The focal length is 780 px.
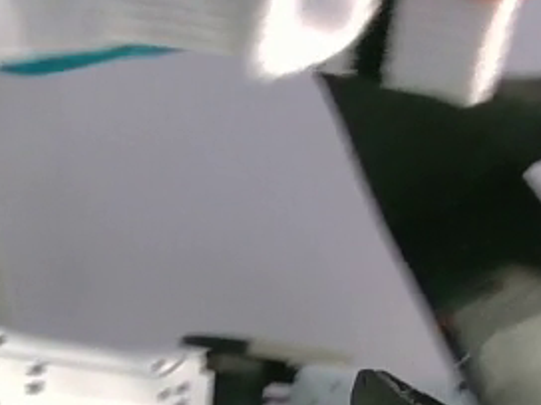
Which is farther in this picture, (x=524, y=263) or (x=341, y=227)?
(x=341, y=227)

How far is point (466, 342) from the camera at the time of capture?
23.6 cm

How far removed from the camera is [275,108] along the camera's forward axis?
60.0 cm

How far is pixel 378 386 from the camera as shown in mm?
139

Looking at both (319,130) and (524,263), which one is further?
(319,130)

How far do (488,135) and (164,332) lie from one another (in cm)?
48.6

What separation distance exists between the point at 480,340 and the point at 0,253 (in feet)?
1.83

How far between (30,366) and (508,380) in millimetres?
248

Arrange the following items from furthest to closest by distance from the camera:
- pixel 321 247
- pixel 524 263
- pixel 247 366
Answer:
1. pixel 321 247
2. pixel 247 366
3. pixel 524 263

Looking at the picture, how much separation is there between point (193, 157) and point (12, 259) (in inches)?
8.26

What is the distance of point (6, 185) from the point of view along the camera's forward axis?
0.67 meters

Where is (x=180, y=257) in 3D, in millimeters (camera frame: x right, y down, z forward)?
(-78, 45, 661)

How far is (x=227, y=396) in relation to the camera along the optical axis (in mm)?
448

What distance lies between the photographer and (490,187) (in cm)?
26.4

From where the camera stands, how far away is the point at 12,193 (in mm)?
670

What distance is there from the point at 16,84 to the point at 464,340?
1.628 feet

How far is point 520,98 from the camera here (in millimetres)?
255

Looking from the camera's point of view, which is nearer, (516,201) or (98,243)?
(516,201)

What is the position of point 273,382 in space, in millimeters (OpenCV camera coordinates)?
(2, 108, 470)

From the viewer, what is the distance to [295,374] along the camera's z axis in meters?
0.48

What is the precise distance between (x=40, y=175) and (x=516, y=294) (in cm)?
50.3

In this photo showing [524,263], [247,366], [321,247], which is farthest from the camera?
[321,247]

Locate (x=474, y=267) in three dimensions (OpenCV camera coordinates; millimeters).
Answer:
(61, 20, 248)
